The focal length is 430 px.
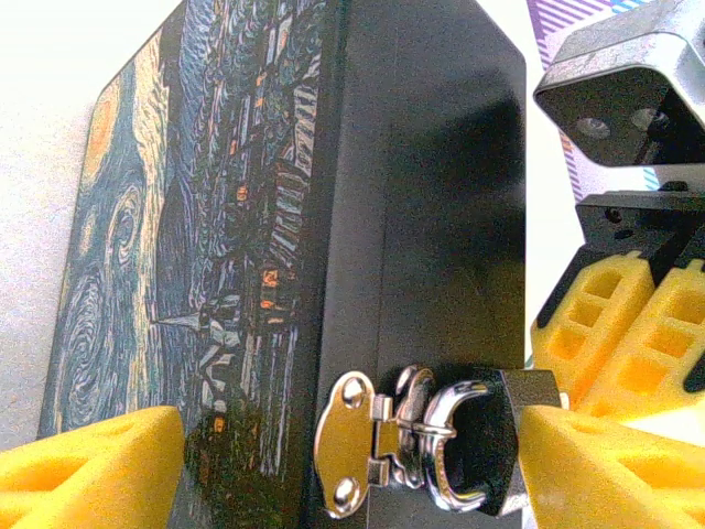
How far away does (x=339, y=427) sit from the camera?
0.07 metres

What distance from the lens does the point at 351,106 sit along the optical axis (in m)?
0.08

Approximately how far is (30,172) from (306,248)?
0.18 meters

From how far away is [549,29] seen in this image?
2.045ft

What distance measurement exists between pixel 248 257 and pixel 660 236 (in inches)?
5.37

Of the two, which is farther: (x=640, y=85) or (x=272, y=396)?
(x=640, y=85)

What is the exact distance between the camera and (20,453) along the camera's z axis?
0.07m

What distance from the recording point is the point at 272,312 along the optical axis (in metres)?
0.08

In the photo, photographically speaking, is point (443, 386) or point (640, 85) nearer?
point (443, 386)

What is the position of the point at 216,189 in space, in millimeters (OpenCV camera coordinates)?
(-31, -18, 103)

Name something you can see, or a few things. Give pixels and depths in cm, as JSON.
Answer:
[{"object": "starry-night lid", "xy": [186, 254], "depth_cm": 10.9}, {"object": "silver shackle", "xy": [441, 441], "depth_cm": 8.3}]

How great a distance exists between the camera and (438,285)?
0.312ft

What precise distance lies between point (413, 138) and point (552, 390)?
64mm

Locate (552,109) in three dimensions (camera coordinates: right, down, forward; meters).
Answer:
(0.066, -0.050, 0.138)

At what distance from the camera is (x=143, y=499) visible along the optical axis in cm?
7.7

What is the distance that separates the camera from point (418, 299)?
0.09 m

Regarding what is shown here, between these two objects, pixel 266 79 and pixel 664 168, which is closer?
pixel 266 79

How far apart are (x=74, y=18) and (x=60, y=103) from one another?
4.4 cm
